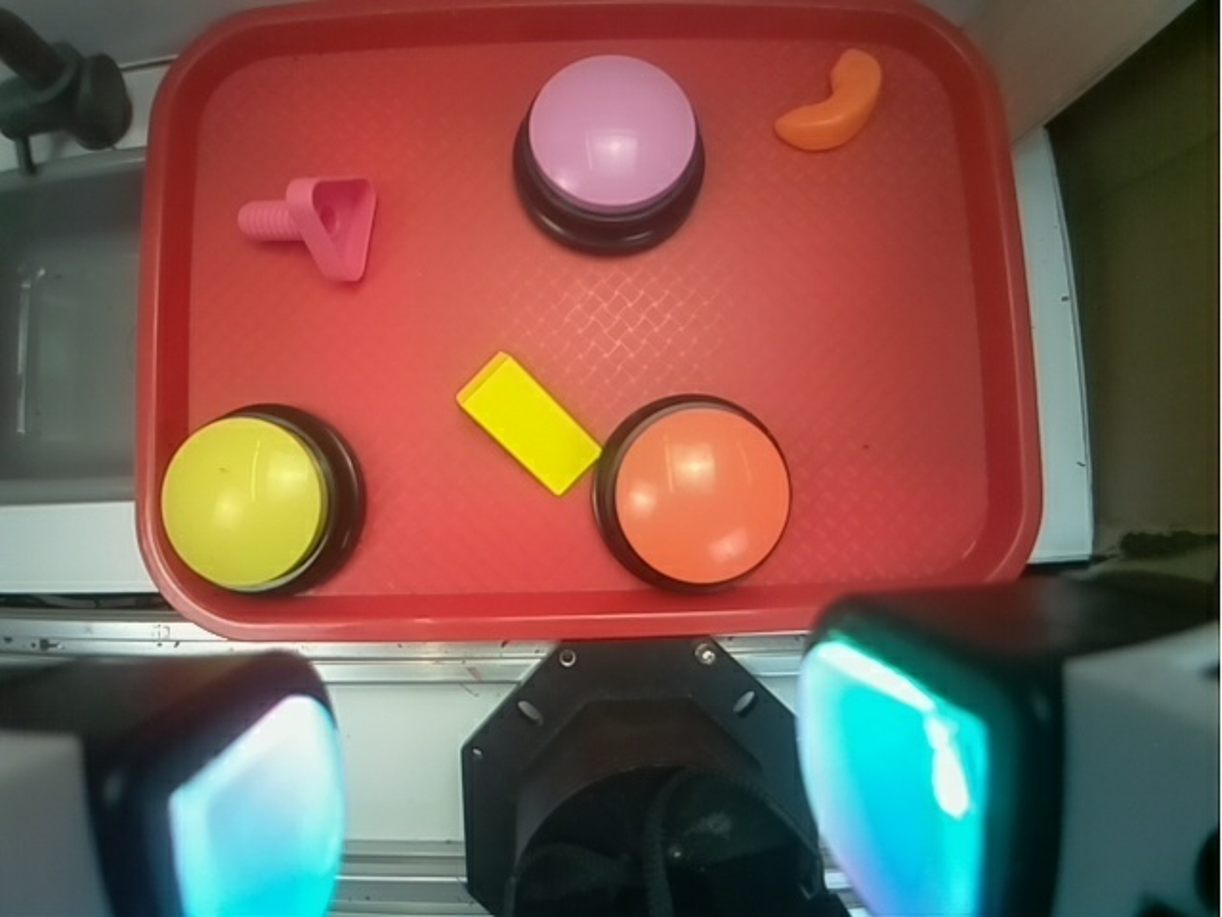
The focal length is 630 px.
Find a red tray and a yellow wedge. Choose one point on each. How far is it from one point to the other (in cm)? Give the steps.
Red tray: pixel (917, 325), depth ~ 30.0 cm
Yellow wedge: pixel (529, 421), depth ~ 28.6 cm
Offset in the image plane ~ 19.3 cm
Depth offset = 30.0 - 28.6 = 1.4 cm
Straight-line distance = sqrt(offset in the image plane**2 + depth offset**2) = sqrt(19.3**2 + 1.4**2) = 19.4 cm
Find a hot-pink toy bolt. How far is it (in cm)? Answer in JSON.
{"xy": [316, 220], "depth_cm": 27.4}
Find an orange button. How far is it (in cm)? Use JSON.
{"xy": [695, 490], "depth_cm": 25.2}
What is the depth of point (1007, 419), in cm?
28.9
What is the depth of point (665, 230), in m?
0.292
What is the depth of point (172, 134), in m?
0.295
